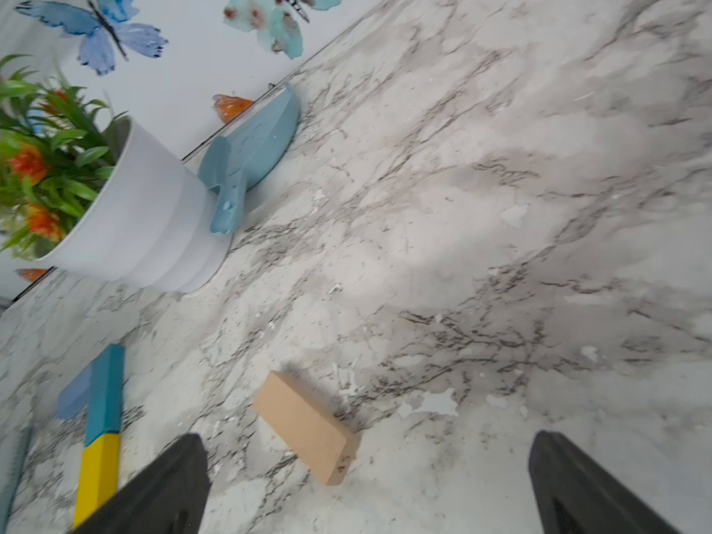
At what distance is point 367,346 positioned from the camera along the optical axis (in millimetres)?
217

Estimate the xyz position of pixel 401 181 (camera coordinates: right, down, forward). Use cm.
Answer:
(3.4, -6.0, 25.7)

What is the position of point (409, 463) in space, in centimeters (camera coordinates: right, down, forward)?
(2.7, 9.4, 17.7)

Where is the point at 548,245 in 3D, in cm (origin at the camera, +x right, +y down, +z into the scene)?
(10.3, -1.1, 18.1)

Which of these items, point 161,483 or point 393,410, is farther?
point 393,410

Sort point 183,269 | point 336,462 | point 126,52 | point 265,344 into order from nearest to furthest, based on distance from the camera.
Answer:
1. point 336,462
2. point 265,344
3. point 183,269
4. point 126,52

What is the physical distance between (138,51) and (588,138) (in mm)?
500

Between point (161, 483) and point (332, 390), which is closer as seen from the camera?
point (161, 483)

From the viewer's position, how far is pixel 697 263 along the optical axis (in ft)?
0.476

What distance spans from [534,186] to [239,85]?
16.88 inches

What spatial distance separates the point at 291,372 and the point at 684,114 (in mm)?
264

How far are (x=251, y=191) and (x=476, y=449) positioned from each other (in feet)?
1.010

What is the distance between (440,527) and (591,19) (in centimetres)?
29.7

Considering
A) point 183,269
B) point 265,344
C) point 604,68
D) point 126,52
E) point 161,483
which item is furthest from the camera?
point 126,52

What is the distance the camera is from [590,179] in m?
0.183

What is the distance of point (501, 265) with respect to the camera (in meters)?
0.191

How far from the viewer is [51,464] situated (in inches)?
14.27

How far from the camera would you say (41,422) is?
1.349 ft

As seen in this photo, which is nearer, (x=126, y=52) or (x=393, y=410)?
(x=393, y=410)

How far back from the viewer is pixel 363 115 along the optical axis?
0.315 m

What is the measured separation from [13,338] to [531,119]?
0.803m

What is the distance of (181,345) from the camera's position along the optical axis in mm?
324

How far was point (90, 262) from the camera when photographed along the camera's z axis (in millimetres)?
261
